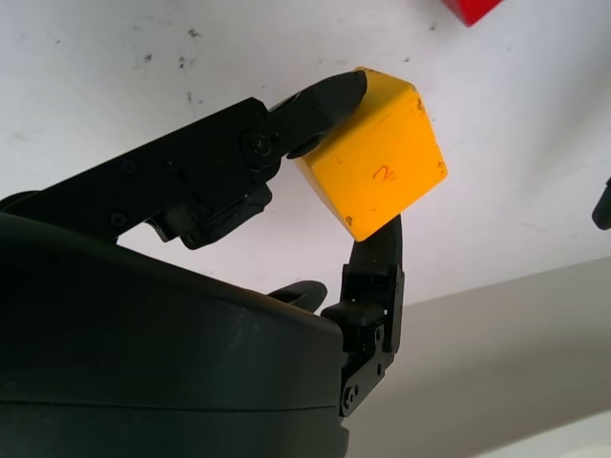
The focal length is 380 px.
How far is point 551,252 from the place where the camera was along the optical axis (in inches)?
25.01

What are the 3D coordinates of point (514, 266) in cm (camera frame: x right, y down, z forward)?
(34.6, 6.3, 64.3)

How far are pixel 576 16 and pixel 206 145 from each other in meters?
0.319

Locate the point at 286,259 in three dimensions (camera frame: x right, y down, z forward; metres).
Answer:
(-0.031, 0.034, 0.439)

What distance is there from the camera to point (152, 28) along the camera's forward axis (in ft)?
0.677

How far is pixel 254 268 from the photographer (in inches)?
17.32

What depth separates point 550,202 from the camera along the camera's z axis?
0.497 metres

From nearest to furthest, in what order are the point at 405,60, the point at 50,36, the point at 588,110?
the point at 50,36 < the point at 405,60 < the point at 588,110

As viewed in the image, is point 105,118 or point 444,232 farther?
point 444,232

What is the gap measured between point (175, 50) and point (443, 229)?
371 millimetres

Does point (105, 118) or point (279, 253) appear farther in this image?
point (279, 253)

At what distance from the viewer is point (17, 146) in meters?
0.244

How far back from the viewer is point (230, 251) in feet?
1.314

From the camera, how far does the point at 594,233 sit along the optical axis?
618 mm

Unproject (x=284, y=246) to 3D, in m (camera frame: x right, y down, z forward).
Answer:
(-0.032, 0.018, 0.418)

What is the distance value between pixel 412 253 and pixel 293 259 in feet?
0.551

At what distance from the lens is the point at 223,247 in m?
0.392

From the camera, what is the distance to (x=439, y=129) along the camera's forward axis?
330 millimetres

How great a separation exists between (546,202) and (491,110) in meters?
0.234

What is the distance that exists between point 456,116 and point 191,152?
0.976 ft

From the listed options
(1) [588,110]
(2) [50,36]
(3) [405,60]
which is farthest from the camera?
(1) [588,110]

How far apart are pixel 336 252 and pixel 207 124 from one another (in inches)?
15.05
